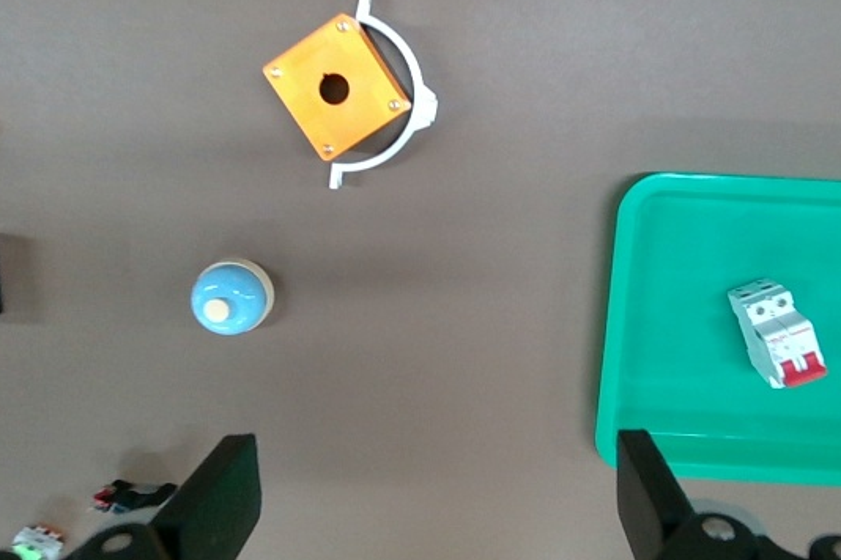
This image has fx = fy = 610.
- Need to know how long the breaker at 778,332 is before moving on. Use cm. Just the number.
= 8.6
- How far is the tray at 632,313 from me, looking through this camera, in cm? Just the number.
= 52.2
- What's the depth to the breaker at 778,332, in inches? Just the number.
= 17.9
